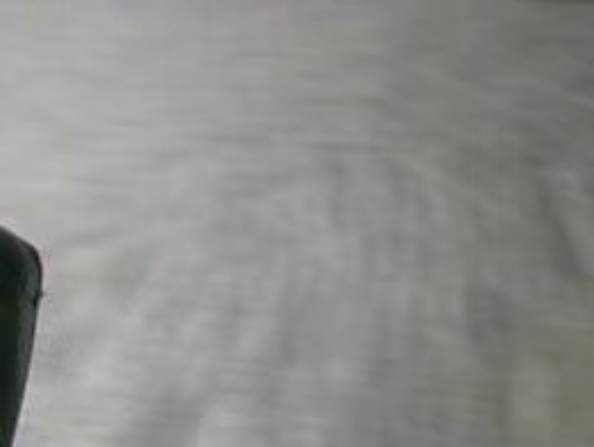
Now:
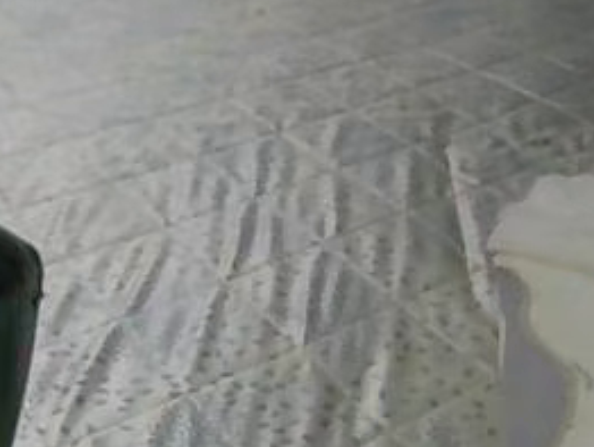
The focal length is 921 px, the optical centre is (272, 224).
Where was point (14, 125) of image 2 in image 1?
[130, 141]
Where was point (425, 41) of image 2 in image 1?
[513, 68]
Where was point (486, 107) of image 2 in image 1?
[582, 130]
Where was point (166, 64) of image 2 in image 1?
[267, 85]
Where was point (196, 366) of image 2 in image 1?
[349, 370]
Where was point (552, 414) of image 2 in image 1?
out of view
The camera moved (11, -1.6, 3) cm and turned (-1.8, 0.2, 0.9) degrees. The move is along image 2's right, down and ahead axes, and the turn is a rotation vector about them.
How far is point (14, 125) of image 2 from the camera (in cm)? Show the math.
Match in image 1: (130, 141)
Lens distortion: small
Without the rotation = (130, 141) rotated by (1.8, -0.2, -0.9) degrees = (125, 114)
Shift in x = 125 - 14 = 111 px
Pixels from centre = 125 - 272 = -147 px
Depth = (focal length * move right - pixels from centre * move ahead) / shift = (921 * 11 - (-147) * 3) / 111 = (10131 - (-441)) / 111 = 10572 / 111 = 95.2 cm
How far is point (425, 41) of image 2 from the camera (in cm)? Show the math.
Match in image 1: (513, 68)
Lens distortion: small
Without the rotation = (513, 68) rotated by (1.8, -0.2, -0.9) degrees = (508, 34)
Shift in x = 508 - 425 = 83 px
Pixels from centre = 508 - 272 = 236 px
Depth = (focal length * move right - pixels from centre * move ahead) / shift = (921 * 11 - 236 * 3) / 83 = (10131 - 708) / 83 = 9423 / 83 = 113.5 cm
